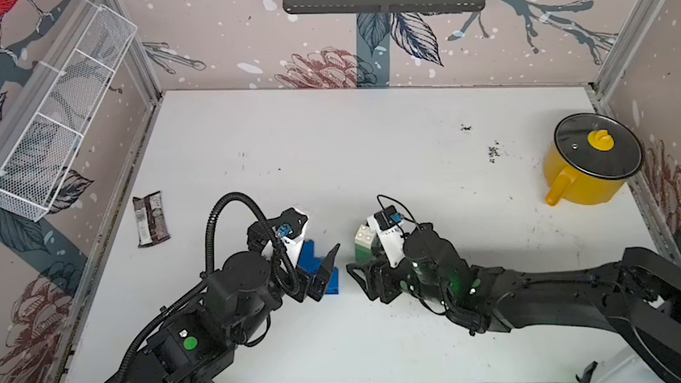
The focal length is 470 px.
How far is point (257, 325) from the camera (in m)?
0.61
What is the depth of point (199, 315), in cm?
60.4
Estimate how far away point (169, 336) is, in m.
0.56
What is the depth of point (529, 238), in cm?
96.5
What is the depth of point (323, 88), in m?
1.27
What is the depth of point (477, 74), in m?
1.25
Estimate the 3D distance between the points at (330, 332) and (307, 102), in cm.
60.1
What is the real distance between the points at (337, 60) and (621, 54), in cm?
70.3
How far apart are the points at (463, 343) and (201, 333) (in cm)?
47.0
